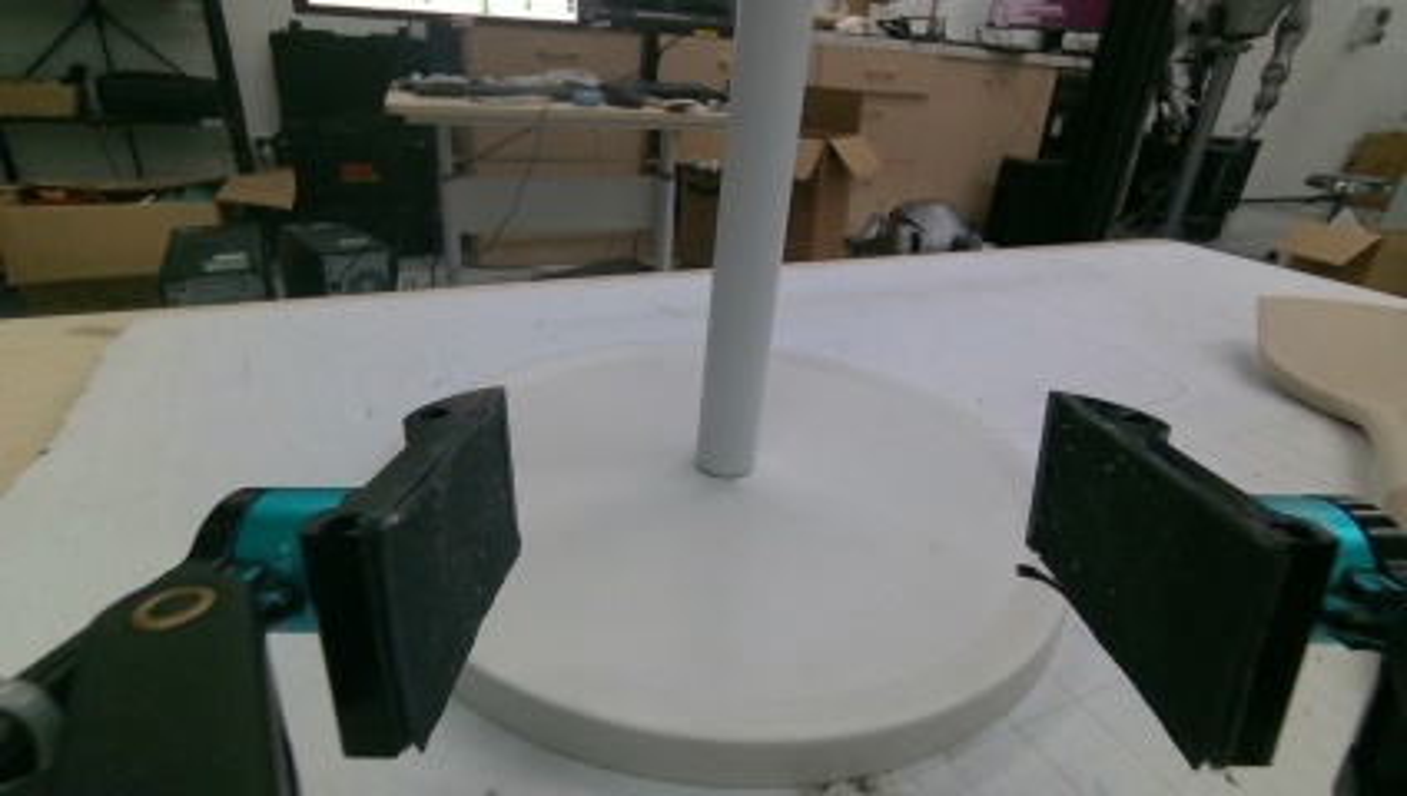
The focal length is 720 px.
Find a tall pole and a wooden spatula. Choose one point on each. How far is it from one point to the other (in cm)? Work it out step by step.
Tall pole: at (744, 356), depth ≈ 20.9 cm
Wooden spatula: at (1332, 339), depth ≈ 37.4 cm
Gap in the image plane ≈ 31.9 cm
Depth gap = 37.4 - 20.9 = 16.5 cm
Straight-line distance = √(gap in the image plane² + depth gap²) = √(31.9² + 16.5²) = 35.9 cm
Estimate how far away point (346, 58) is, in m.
2.60
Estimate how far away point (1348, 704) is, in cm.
17.3
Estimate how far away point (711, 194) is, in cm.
247.5
